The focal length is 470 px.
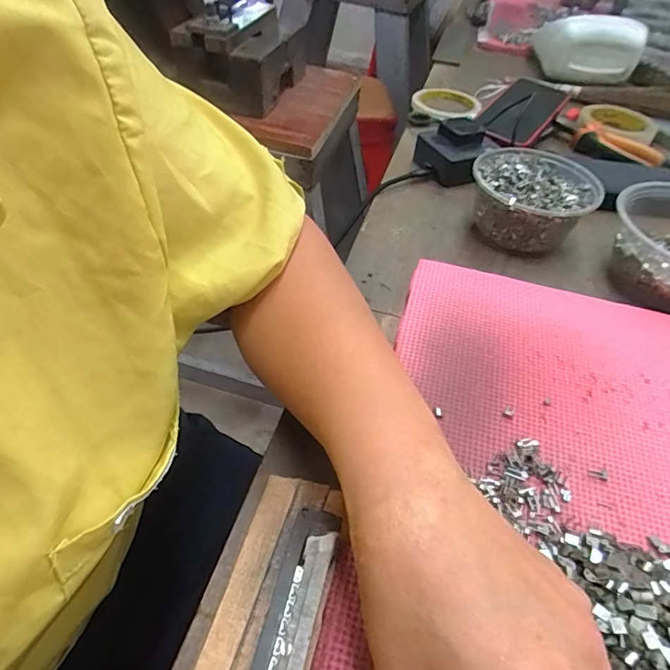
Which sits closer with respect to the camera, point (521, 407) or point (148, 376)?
point (148, 376)

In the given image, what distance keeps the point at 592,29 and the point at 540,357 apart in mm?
625

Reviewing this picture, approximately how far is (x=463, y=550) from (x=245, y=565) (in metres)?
0.134

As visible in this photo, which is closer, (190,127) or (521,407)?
(190,127)

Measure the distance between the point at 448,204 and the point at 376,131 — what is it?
758 mm

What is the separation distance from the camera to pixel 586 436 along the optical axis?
29.9 centimetres

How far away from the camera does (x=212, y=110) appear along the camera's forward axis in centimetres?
27.9

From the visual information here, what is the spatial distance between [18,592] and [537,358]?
1.055 feet

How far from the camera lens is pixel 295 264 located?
0.281 metres

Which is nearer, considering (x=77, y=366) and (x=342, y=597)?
(x=77, y=366)

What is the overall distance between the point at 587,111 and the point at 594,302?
16.27 inches

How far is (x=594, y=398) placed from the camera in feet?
1.046

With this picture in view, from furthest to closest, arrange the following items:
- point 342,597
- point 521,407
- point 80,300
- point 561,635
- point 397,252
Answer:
point 397,252
point 521,407
point 342,597
point 80,300
point 561,635

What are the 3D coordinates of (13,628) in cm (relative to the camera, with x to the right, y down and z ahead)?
(-12.7, 11.6, 18.7)

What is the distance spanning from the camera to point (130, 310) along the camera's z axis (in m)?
0.207

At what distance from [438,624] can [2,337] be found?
0.194 m

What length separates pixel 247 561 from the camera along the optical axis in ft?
0.815

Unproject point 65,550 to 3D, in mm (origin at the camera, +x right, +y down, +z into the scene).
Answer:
(-114, 91, 199)

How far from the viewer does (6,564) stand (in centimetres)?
18.2

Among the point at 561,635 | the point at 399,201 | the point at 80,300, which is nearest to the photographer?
the point at 561,635

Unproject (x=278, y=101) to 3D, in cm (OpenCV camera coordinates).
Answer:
(-8.6, -35.5, 71.7)

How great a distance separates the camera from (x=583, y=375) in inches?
13.01

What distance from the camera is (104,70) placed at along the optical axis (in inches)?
6.65
